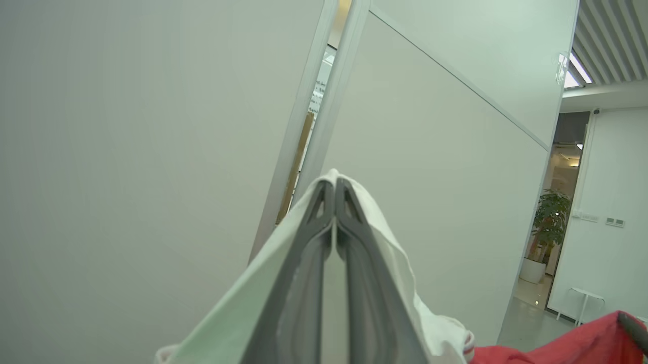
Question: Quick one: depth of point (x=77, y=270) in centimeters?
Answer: 34.6 centimetres.

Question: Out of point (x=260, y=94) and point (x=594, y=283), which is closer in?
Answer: Point (x=260, y=94).

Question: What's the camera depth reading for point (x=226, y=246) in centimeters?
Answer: 44.0 centimetres.

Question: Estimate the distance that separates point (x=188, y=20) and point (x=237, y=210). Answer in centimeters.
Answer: 32.8 centimetres.

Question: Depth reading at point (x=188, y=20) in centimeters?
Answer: 39.7 centimetres.

